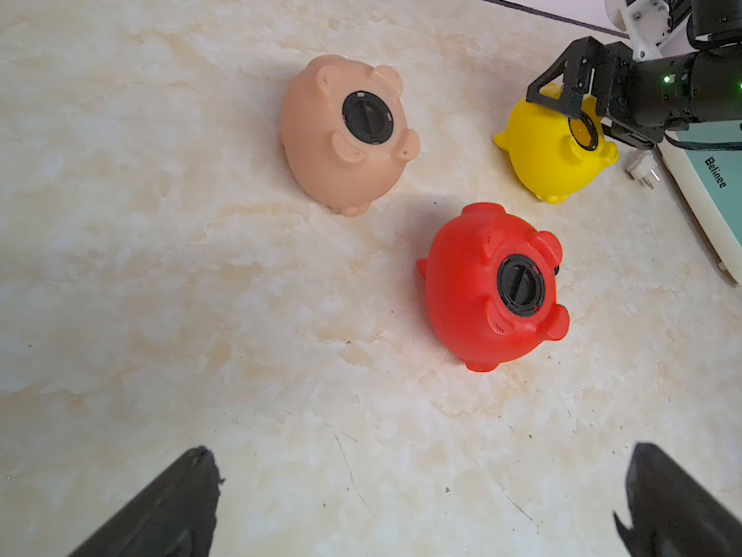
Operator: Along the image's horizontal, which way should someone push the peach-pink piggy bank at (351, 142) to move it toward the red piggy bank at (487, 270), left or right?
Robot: right
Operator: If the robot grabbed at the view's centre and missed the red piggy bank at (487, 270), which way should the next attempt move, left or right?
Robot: right
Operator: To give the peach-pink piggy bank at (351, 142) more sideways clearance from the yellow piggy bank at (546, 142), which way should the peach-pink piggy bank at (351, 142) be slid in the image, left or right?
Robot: left
